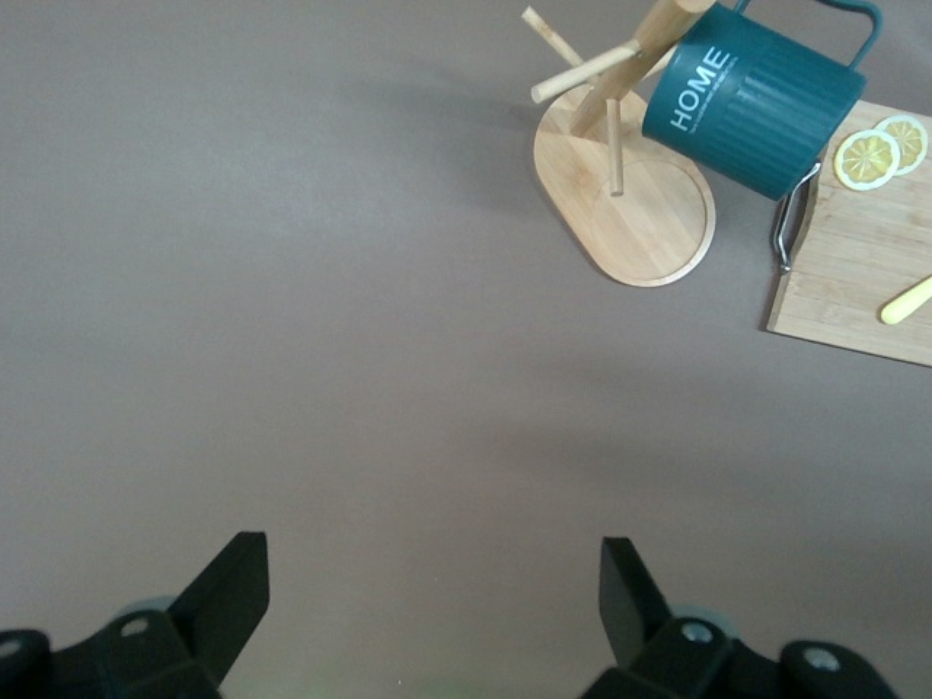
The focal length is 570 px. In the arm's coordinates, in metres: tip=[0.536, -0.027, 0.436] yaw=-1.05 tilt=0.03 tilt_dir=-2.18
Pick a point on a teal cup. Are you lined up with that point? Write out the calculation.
Teal cup: pixel (749, 102)
Spot straight below the gripper: (455, 365)
Gap right in the image ≈ 0.172 m
Gap up in the image ≈ 0.181 m
Image right, in the arm's axes = (cos(yaw), sin(yaw)) = (cos(-1.05), sin(-1.05)) = (0.498, -0.867)
Image up, in the arm's axes = (-sin(yaw), cos(yaw)) = (0.867, 0.498)
Move = gap right × image right + gap up × image up = 0.172 × (0.498, -0.867) + 0.181 × (0.867, 0.498) = (0.243, -0.059) m
New position = tip + move = (0.536, -0.027) + (0.243, -0.059) = (0.779, -0.086) m
Distance to move = √(0.243² + (-0.059)²) = 0.250 m
Lined up (within 0.02 m)? 0.250 ≥ 0.02, so no
